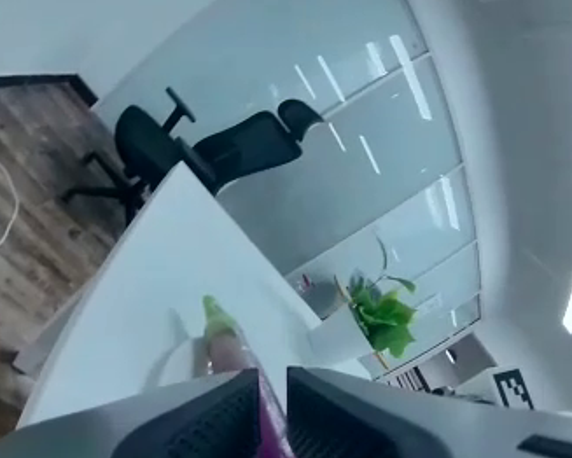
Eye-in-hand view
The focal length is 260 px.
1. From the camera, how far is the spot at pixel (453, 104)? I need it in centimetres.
200 cm
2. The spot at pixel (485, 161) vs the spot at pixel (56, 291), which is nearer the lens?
the spot at pixel (56, 291)
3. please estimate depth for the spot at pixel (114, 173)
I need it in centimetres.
123 cm
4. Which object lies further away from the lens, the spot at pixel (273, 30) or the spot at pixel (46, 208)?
the spot at pixel (273, 30)
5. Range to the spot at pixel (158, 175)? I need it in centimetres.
108 cm
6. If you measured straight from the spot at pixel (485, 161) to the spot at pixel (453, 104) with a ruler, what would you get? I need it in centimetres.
75 cm
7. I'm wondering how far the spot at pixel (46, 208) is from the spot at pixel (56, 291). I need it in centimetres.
39 cm
